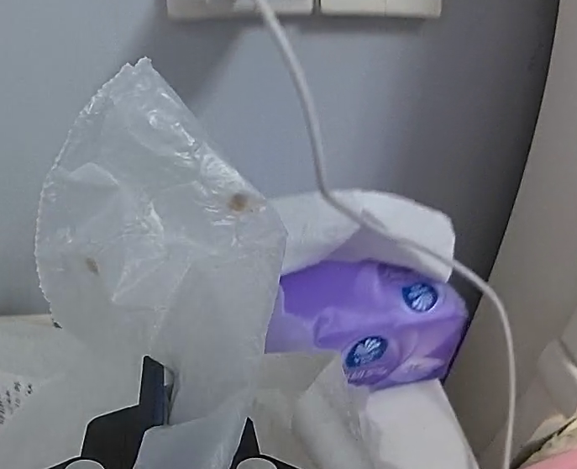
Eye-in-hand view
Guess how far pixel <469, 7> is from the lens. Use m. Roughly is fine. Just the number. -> 0.30
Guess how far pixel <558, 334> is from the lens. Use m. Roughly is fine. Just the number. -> 0.33
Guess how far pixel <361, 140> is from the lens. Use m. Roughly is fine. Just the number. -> 0.33
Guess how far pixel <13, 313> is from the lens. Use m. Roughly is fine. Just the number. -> 0.32
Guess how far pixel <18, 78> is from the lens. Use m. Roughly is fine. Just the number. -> 0.25
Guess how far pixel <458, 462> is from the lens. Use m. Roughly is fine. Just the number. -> 0.27
